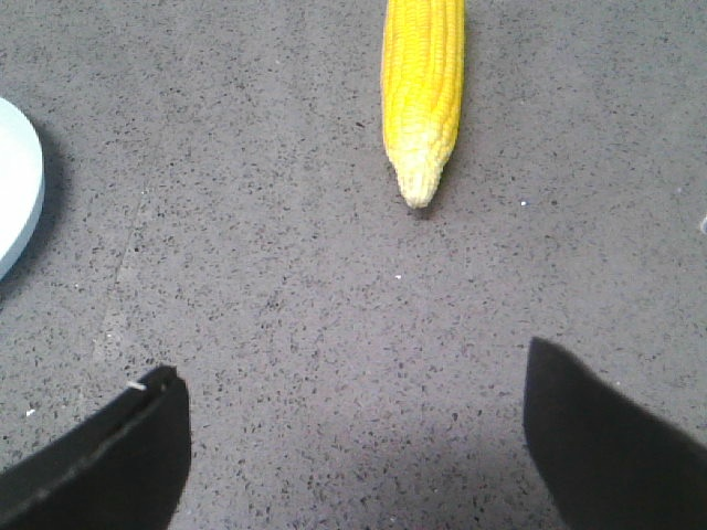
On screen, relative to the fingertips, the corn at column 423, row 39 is higher.
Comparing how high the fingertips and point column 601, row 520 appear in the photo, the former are higher.
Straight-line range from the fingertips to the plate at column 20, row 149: 29.5 centimeters.
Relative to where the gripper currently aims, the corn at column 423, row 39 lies 3.9 centimeters right and 7.5 centimeters up.
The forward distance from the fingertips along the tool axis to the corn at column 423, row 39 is 24.9 centimeters.
